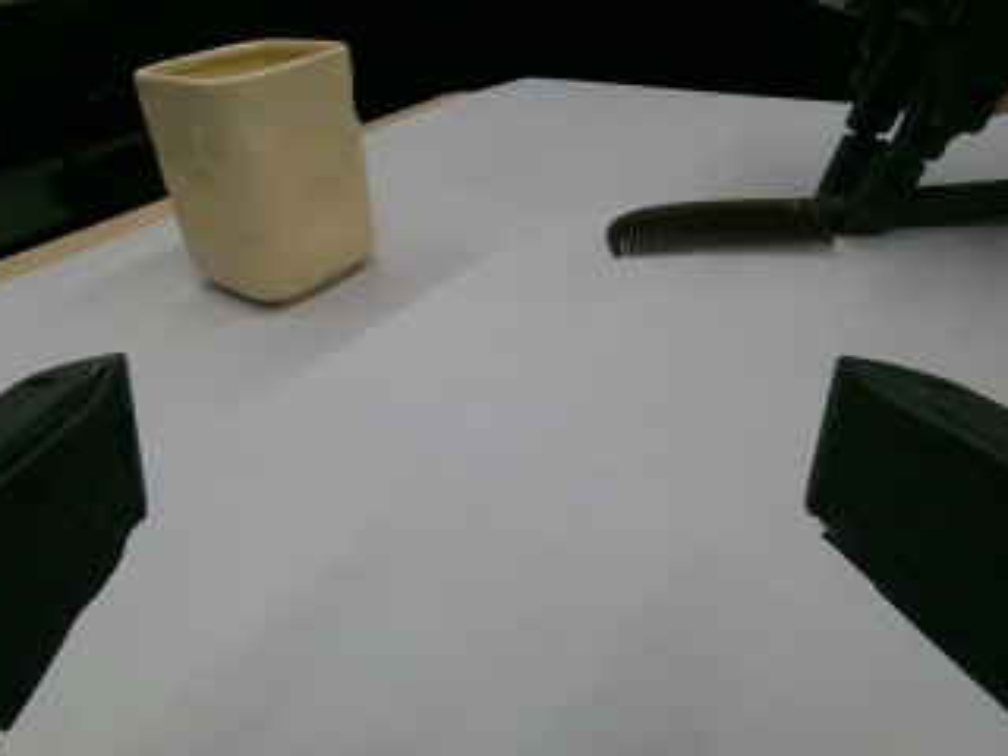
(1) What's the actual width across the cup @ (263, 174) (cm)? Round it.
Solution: 10 centimetres
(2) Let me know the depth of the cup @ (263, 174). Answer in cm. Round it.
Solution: 31 centimetres
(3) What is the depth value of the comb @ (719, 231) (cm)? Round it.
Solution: 37 centimetres
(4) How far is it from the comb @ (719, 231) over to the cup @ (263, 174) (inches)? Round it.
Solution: 9 inches
